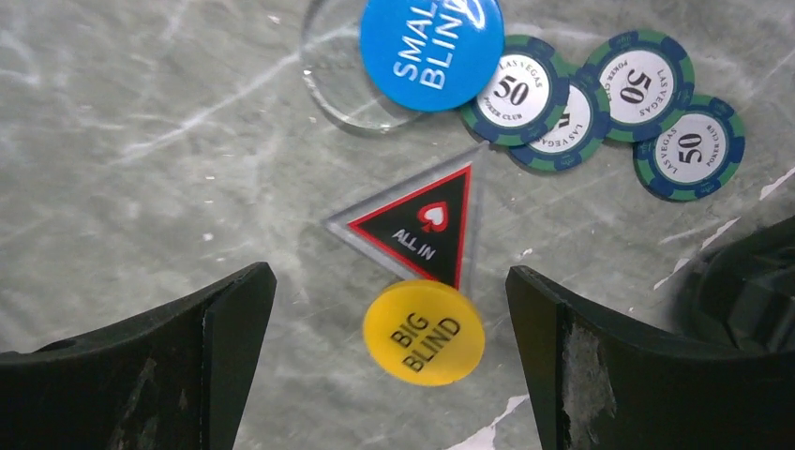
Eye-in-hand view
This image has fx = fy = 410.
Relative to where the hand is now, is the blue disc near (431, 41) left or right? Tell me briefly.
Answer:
Right, as far as I can tell.
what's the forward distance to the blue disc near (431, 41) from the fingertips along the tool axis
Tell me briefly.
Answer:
About 2.2 inches.
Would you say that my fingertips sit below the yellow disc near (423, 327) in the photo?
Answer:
No.
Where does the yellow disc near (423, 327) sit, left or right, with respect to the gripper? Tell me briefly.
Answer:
Looks like right.
